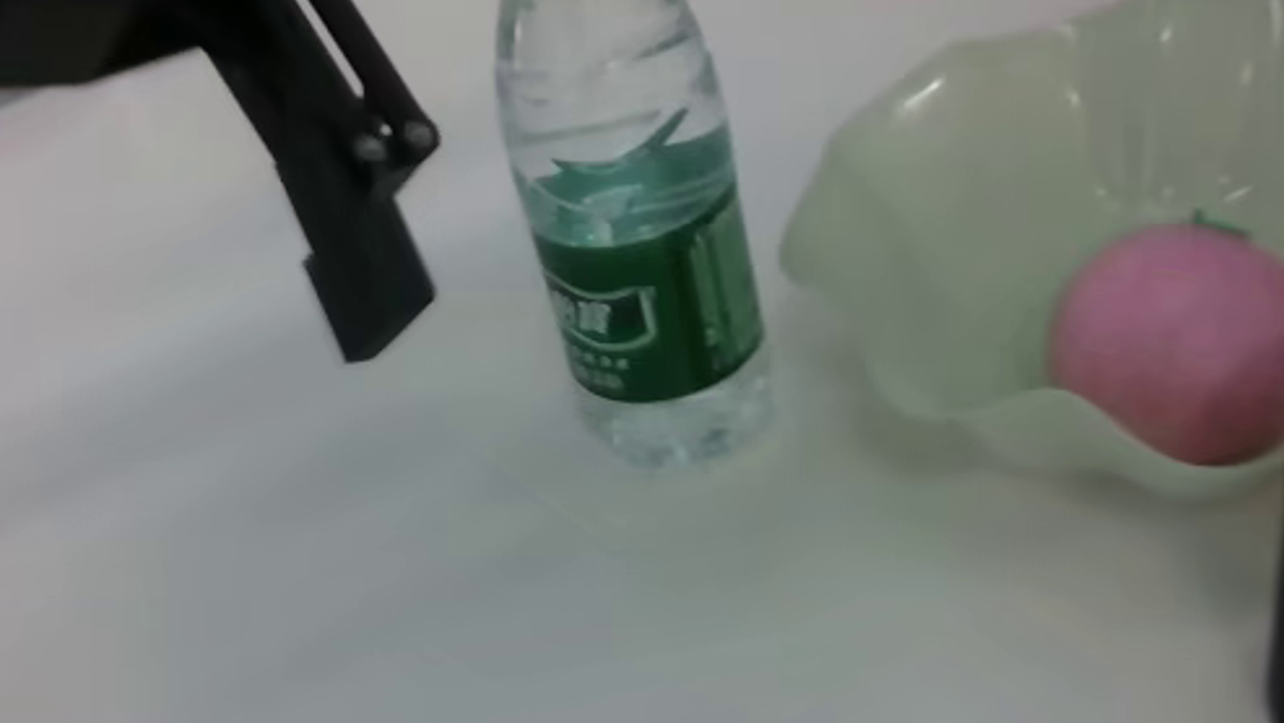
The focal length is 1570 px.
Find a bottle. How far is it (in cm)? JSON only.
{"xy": [609, 100], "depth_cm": 39.2}
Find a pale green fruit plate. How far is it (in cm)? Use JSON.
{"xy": [1274, 115], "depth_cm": 48.6}
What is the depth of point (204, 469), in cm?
52.0
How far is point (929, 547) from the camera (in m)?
0.42
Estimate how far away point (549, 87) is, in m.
0.39
